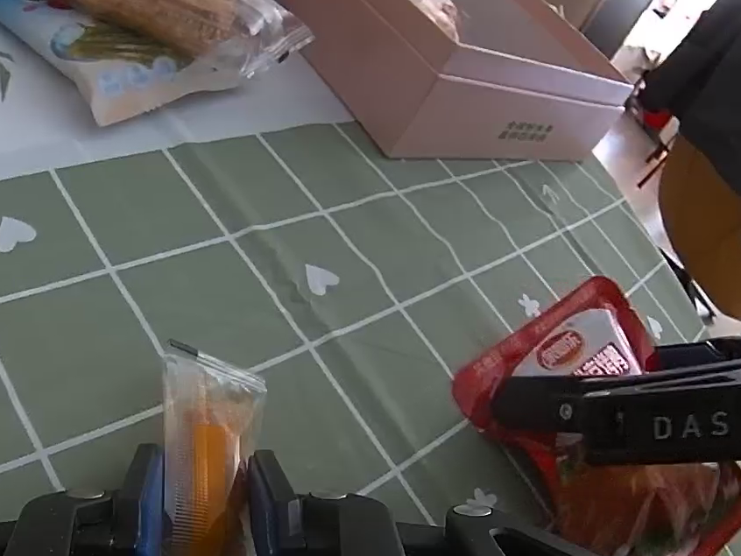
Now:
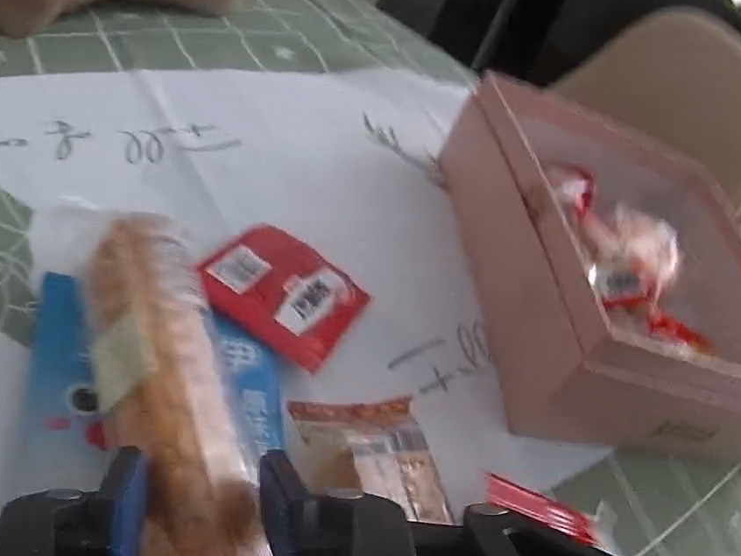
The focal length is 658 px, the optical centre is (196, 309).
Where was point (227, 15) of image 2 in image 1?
out of view
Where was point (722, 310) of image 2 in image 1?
[513, 43]
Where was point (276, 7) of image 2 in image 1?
out of view
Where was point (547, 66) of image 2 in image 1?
out of view
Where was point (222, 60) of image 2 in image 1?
out of view
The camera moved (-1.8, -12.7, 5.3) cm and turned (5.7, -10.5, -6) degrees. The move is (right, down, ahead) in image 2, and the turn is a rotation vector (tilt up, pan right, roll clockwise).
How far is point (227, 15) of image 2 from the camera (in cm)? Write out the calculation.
Match in image 1: out of view, so can't triangulate
Depth ≈ 45.1 cm
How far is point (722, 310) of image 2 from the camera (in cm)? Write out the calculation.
Match in image 1: (513, 43)
Lens distortion: too large to triangulate
Depth ≈ 32.3 cm
